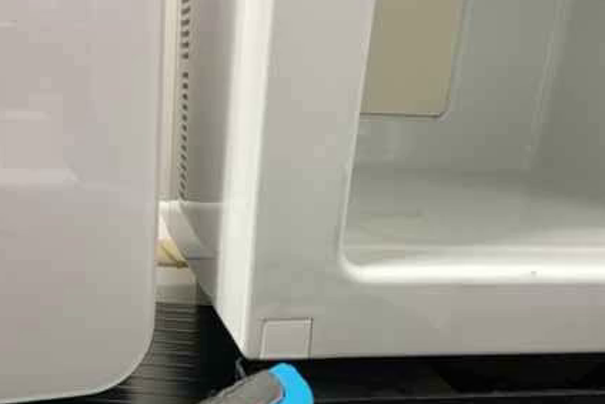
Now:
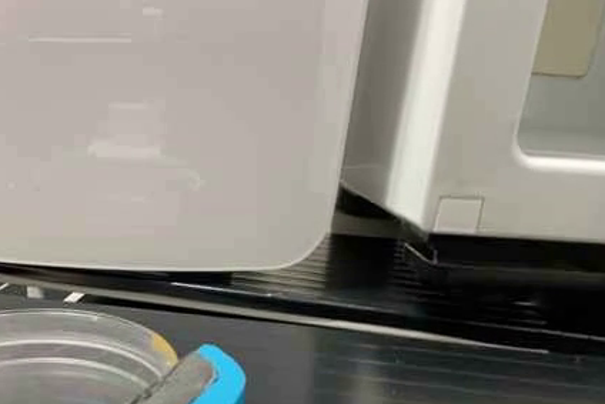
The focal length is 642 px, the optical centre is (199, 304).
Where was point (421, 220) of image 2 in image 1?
[245, 346]
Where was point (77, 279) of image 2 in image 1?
out of view
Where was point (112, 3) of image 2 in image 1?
out of view
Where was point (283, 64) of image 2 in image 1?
[63, 169]
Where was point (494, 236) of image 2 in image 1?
[330, 355]
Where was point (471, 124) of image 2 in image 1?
[288, 238]
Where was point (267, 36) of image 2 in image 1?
[38, 137]
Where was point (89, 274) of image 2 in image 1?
out of view
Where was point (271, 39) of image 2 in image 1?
[44, 140]
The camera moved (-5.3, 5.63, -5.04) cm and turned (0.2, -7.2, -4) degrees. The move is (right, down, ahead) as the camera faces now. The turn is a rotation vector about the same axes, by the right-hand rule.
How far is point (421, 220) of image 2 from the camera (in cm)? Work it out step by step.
In image 1: (245, 346)
Lens distortion: small
With the camera's turn undone = (245, 346) rotated by (-0.2, 7.2, 4) degrees = (324, 355)
Parallax in y = 355 − 220 = 135 px
Pixels from centre = 355 − 304 = 51 px
Depth = (focal length × move down − pixels from centre × move ahead) / parallax = (642 × 5.63 − 51 × (-5.04)) / 135 = (3614.46 − (-257.04)) / 135 = 3871.5 / 135 = 28.7 cm
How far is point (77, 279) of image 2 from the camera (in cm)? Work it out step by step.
In image 1: out of view, so can't triangulate
Estimated depth ≈ 33.9 cm
